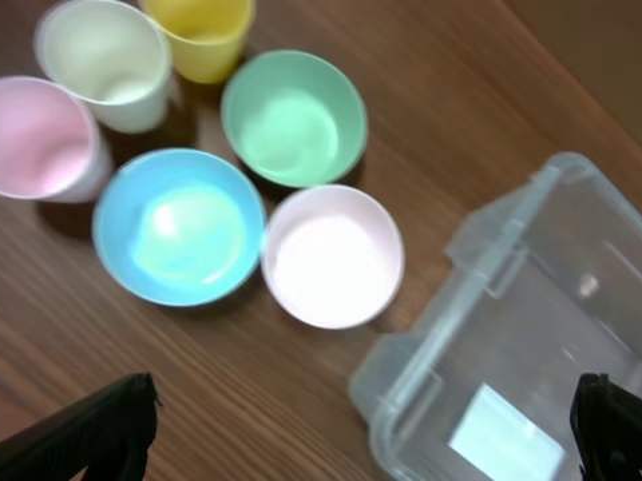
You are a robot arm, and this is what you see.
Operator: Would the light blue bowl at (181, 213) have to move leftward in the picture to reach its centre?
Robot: no
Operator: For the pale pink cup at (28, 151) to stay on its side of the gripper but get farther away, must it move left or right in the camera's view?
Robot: left
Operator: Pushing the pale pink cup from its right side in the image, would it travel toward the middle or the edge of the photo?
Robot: the edge
